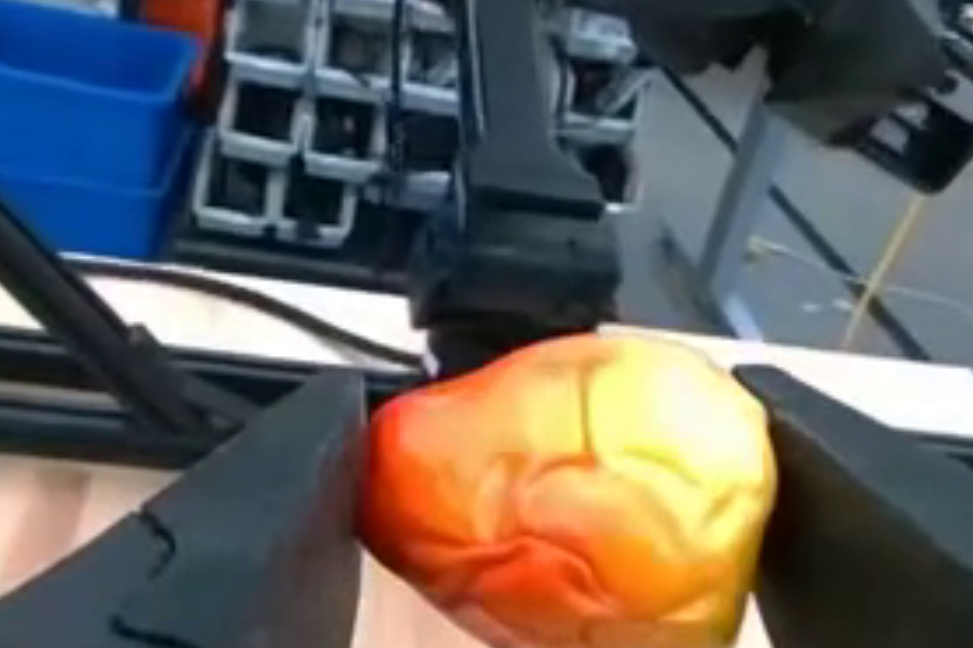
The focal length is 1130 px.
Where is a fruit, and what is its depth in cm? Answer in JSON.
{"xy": [572, 471], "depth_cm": 8.5}
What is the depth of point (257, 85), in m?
2.11
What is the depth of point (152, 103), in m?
2.01
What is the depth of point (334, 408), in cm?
9.3
